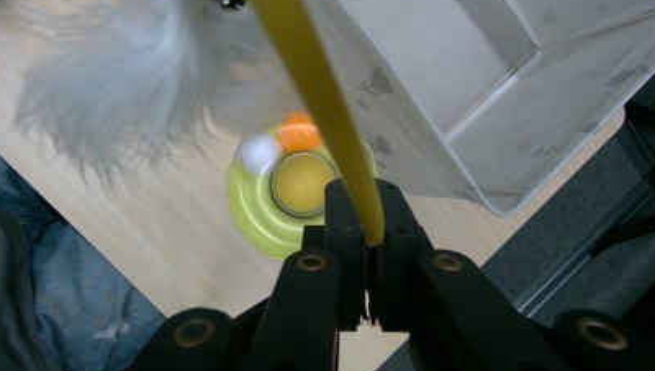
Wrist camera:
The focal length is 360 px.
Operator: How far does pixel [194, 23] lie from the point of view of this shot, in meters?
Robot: 0.369 metres
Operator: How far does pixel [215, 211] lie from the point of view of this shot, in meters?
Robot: 0.385 metres
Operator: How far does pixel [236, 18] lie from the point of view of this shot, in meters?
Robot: 0.375 metres
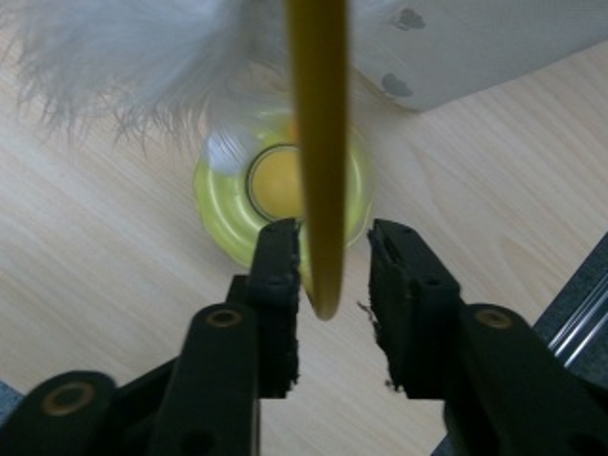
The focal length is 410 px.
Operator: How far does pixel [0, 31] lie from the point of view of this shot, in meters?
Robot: 0.216 metres
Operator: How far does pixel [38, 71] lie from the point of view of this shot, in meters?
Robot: 0.218 metres
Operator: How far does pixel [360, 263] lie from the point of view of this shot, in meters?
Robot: 0.257 metres
